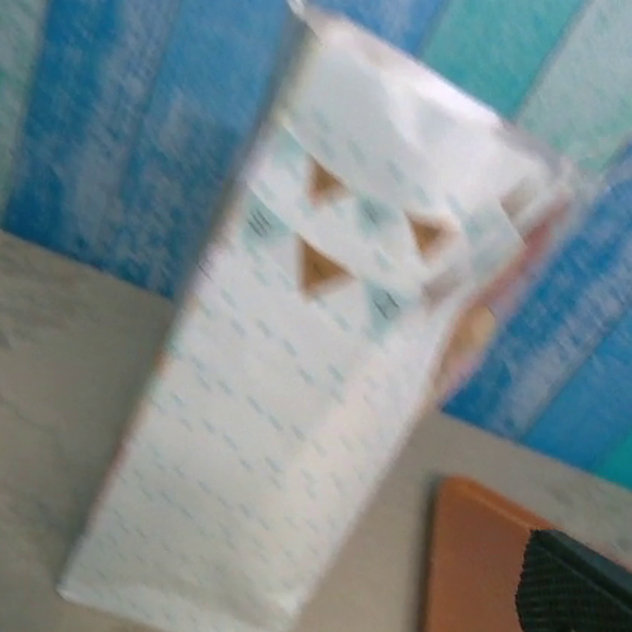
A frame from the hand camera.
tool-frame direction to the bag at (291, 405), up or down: Down.
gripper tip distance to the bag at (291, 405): 0.101 m.
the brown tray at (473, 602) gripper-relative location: Right by 0.149 m, down by 0.251 m and forward by 0.208 m.
